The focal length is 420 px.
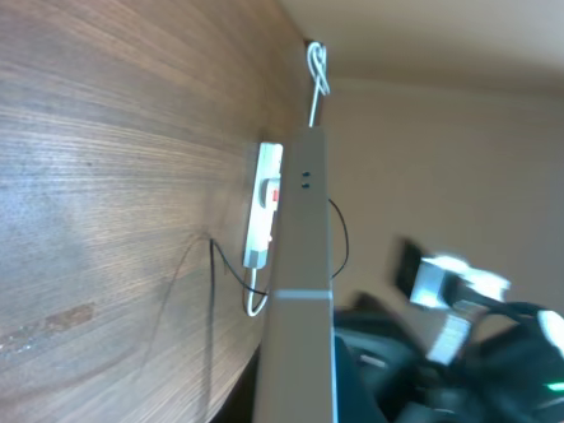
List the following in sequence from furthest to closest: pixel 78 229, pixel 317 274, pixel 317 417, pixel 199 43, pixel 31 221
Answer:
pixel 199 43 → pixel 78 229 → pixel 31 221 → pixel 317 274 → pixel 317 417

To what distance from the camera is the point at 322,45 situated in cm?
80.8

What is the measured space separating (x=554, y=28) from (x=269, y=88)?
17.02 inches

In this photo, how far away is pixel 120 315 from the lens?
0.376 m

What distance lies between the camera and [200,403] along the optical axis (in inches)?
23.12

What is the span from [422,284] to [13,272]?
0.262 metres

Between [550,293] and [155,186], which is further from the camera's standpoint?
[550,293]

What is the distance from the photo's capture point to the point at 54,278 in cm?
29.7

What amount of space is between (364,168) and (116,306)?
742 mm

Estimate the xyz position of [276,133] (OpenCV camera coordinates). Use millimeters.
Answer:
(-8, -135, 714)

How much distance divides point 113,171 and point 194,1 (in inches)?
7.59

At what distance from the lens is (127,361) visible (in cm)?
39.9

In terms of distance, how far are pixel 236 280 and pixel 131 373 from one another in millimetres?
254

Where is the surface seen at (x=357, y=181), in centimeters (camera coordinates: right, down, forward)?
(18.5, -7.4, 100.6)

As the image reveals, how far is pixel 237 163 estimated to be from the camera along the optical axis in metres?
0.571

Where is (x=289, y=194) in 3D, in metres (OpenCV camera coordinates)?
(0.002, -0.004, 0.106)

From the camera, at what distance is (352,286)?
1.030 meters

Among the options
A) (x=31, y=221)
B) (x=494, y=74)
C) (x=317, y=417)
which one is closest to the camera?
(x=317, y=417)

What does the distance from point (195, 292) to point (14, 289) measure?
26.0 cm

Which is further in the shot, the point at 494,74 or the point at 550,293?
the point at 550,293

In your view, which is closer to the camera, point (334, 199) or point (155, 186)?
point (155, 186)

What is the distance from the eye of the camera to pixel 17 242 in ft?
0.865

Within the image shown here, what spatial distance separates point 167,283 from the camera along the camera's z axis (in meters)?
0.447
